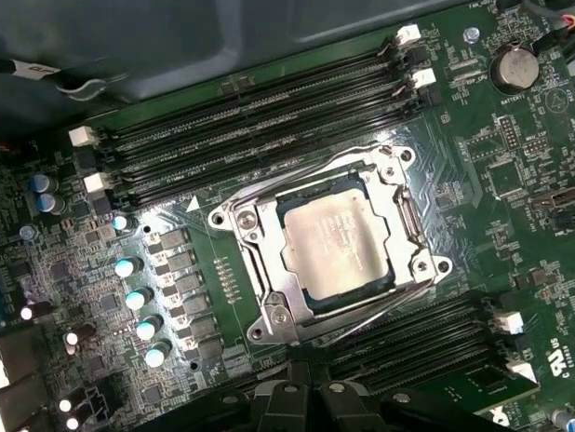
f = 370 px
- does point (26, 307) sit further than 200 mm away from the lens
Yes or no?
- no
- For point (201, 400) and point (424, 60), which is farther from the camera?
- point (424, 60)
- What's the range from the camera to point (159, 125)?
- 171 mm
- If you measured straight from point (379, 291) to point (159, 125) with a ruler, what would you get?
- 128 mm
